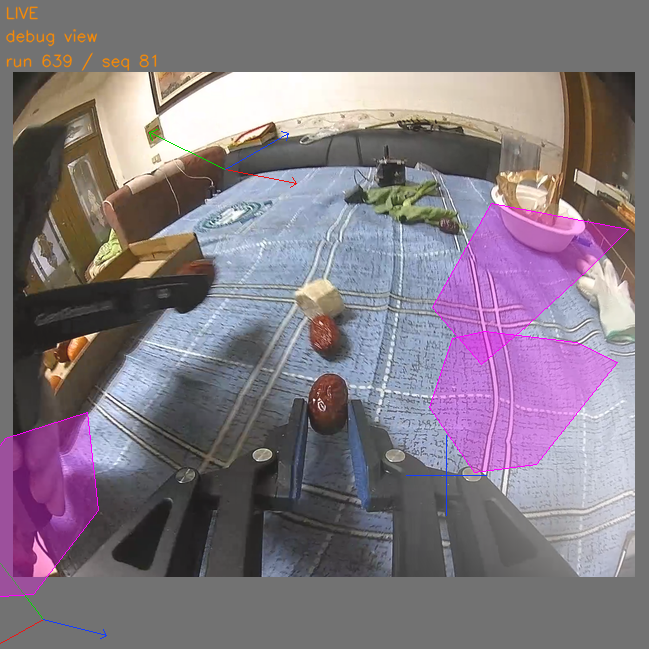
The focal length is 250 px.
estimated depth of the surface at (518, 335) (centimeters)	15.4
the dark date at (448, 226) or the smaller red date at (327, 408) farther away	dark date
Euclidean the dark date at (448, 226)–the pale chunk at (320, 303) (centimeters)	21.3
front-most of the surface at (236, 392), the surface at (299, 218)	surface at (236, 392)
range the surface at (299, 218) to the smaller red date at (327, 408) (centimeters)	31.1
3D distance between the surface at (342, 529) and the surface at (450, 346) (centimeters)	13.3
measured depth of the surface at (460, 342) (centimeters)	16.1
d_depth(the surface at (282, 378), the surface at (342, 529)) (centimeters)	7.3
